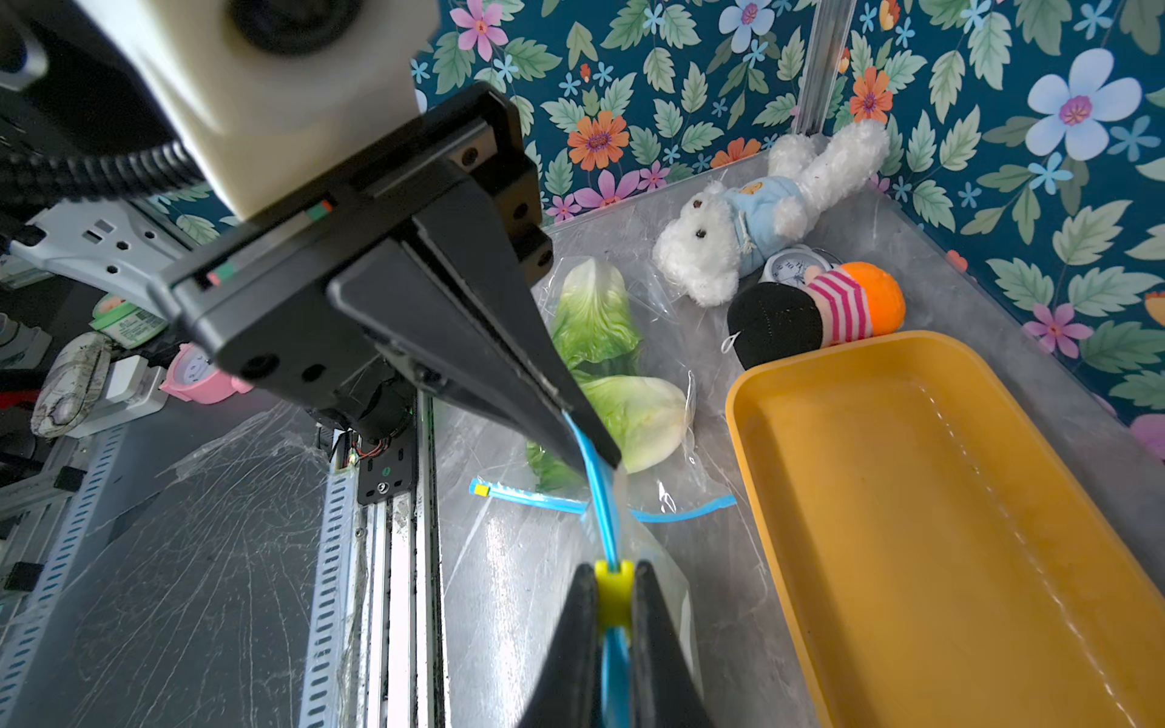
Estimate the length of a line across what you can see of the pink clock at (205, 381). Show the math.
Physical size ≈ 9.6 cm
Edges: (171, 363), (231, 394)
Apparent size = √((231 - 171)² + (394 - 363)²) = 68 px
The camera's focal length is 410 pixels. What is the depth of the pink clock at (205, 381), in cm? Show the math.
Depth = focal length × physical size / apparent size = 410 × 9.6 / 68 = 57.9 cm
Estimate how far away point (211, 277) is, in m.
0.098
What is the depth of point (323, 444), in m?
0.512
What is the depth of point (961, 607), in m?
0.350
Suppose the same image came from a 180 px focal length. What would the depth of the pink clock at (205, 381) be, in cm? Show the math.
Depth = focal length × physical size / apparent size = 180 × 9.6 / 68 = 25.4 cm
